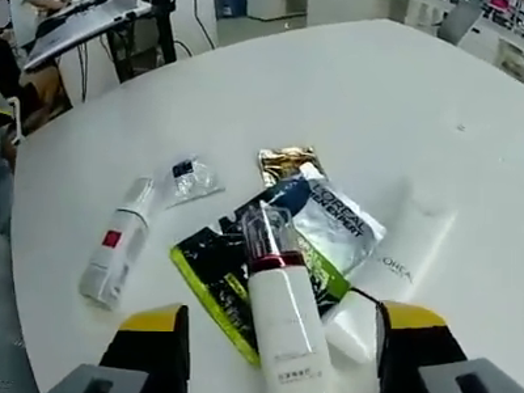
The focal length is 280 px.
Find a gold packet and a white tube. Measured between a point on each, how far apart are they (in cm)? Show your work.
Gold packet: pixel (280, 164), depth ≈ 28.4 cm
White tube: pixel (392, 273), depth ≈ 17.5 cm
Offset across the image ≈ 11.4 cm
Depth offset = 28.4 − 17.5 = 10.9 cm
Straight-line distance = √(offset across the image² + depth offset²) = √(11.4² + 10.9²) = 15.8 cm
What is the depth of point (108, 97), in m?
0.406
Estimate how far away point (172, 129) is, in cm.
33.3
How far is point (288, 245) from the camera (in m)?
0.185
